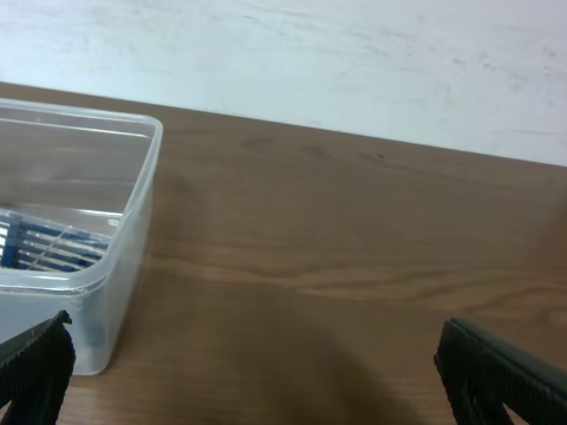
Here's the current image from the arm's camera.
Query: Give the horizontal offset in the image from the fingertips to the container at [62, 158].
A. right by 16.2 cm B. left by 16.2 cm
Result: B
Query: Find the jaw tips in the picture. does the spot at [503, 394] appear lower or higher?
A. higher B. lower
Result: B
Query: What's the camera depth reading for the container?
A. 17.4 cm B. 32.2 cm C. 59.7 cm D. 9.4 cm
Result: B
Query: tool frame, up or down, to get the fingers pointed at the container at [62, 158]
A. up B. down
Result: B
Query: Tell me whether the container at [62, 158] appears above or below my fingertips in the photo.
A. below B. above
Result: B
